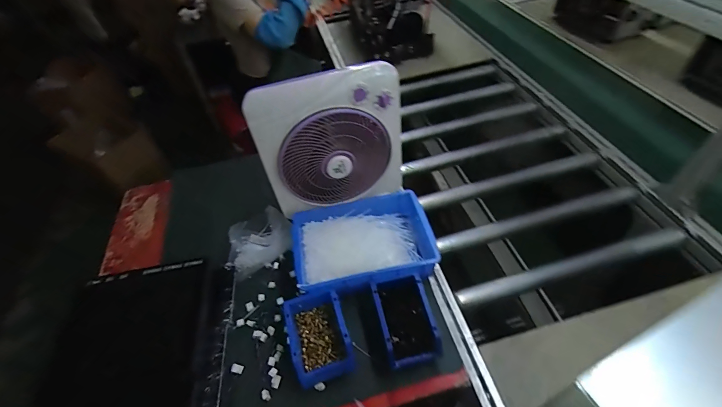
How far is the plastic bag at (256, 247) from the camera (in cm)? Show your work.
Edge pixels: (228, 263), (291, 224)
Physical span ≈ 18.3 cm
Span in the image = √((291 − 228)² + (263 − 224)²) = 74 px
Focal length ≈ 330 px
Depth = focal length × physical span ÷ span in the image = 330 × 18.3 ÷ 74 = 81.6 cm
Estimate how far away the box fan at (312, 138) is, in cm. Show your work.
Edge pixels: (249, 131), (400, 92)
Physical span ≈ 35.2 cm
Span in the image = √((400 − 249)² + (131 − 92)²) = 156 px
Depth = focal length × physical span ÷ span in the image = 330 × 35.2 ÷ 156 = 74.5 cm
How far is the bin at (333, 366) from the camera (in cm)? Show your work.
Edge pixels: (303, 295), (328, 380)
Physical span ≈ 17.1 cm
Span in the image = √((328 − 303)² + (380 − 295)²) = 89 px
Depth = focal length × physical span ÷ span in the image = 330 × 17.1 ÷ 89 = 63.4 cm
